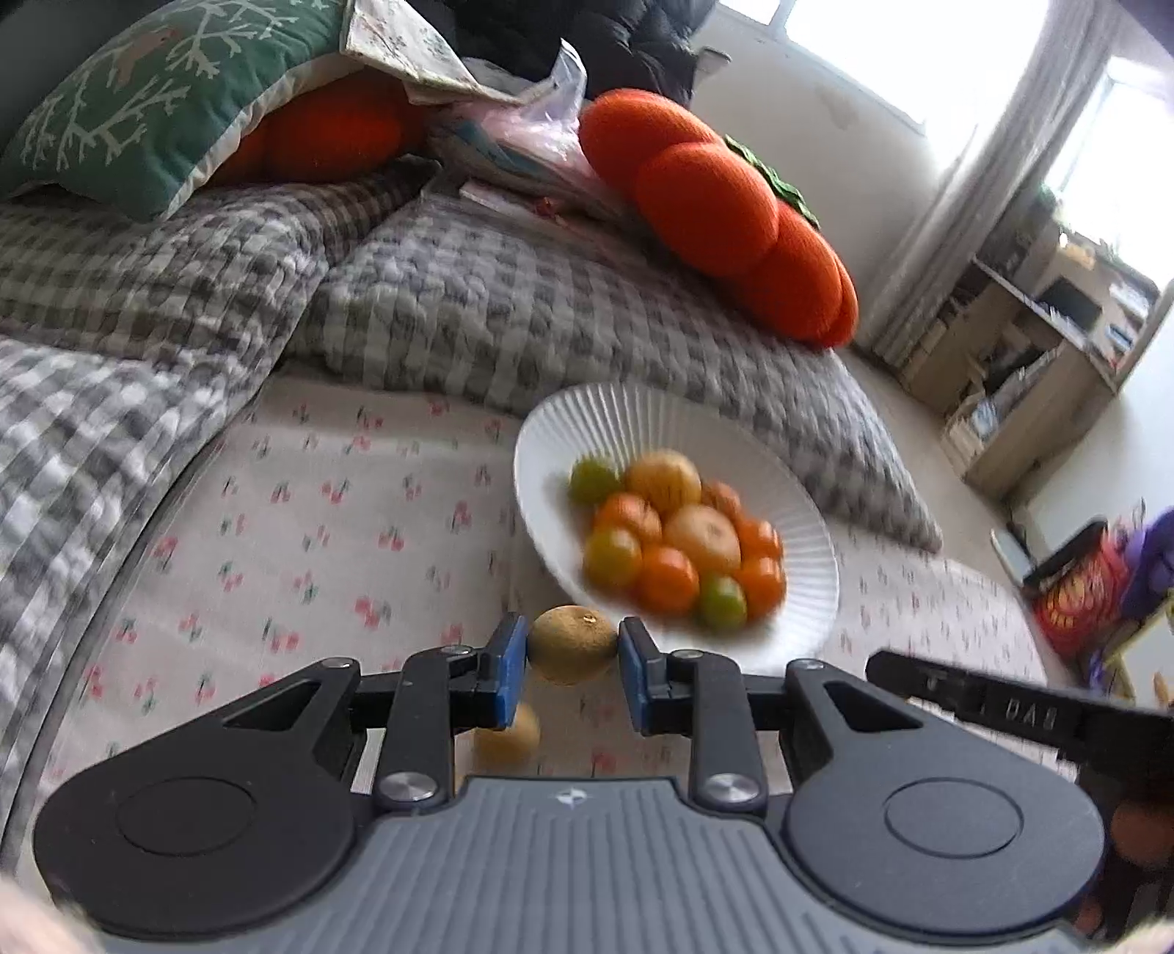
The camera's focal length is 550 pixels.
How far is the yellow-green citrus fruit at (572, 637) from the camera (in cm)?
15.3
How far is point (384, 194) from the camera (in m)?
0.48
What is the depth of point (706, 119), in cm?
171.3
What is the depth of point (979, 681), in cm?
14.1
